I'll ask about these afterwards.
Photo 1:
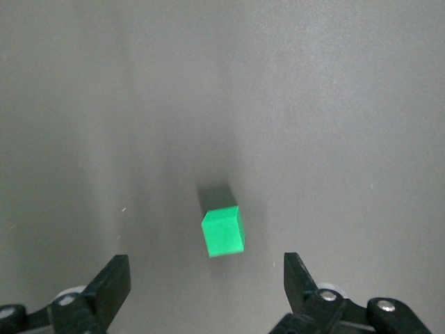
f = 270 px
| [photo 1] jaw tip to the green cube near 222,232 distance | 10 centimetres |
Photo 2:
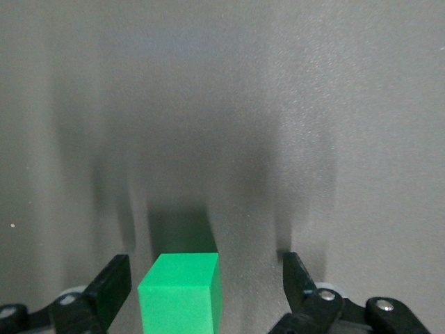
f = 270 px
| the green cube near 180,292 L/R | Left |
